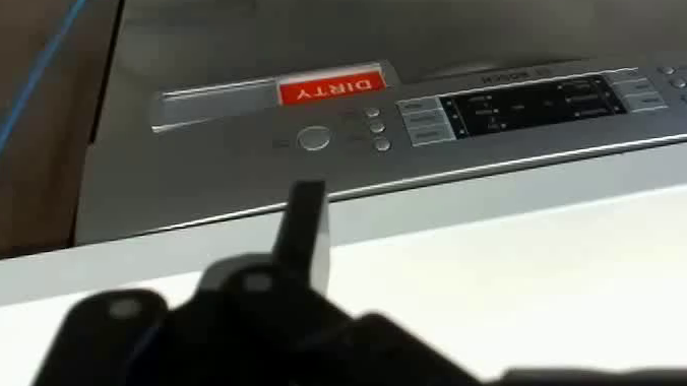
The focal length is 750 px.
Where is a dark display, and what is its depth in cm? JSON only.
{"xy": [560, 101], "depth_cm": 50.9}
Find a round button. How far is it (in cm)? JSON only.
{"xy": [316, 136], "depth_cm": 48.3}
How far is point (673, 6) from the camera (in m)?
0.651
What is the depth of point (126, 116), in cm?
52.9
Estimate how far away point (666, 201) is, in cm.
43.6
